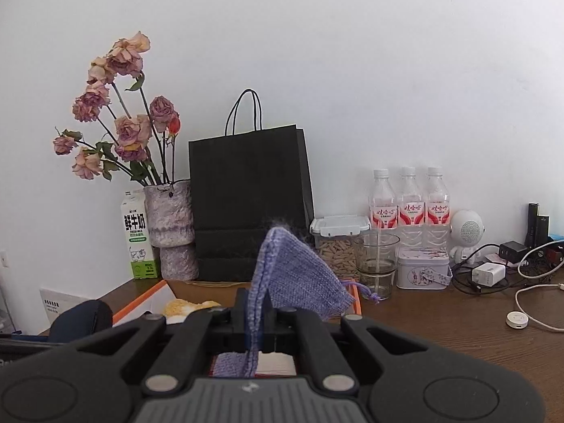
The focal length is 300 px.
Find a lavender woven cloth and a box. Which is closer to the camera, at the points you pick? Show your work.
Lavender woven cloth: pixel (296, 279), depth ≈ 13.7 cm
Box: pixel (144, 257), depth ≈ 75.3 cm
Compare the depths: 13.7 < 75.3
Closer to the camera: lavender woven cloth
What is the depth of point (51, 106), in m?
0.903
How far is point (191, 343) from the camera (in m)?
0.074
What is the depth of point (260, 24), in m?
0.627
